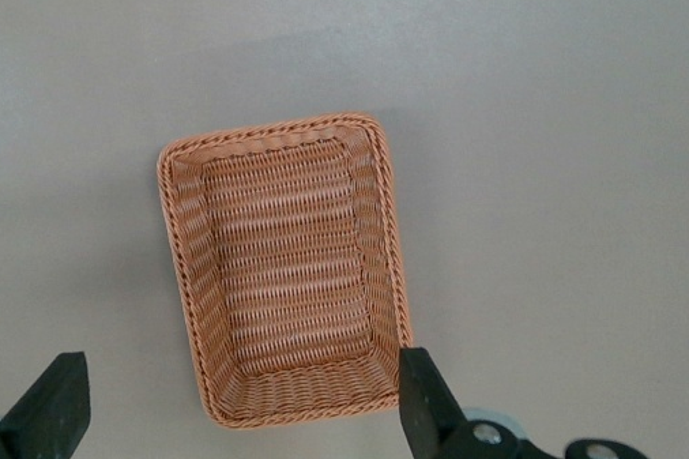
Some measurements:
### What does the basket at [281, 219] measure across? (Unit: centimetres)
24.3

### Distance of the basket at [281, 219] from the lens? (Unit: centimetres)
61.9

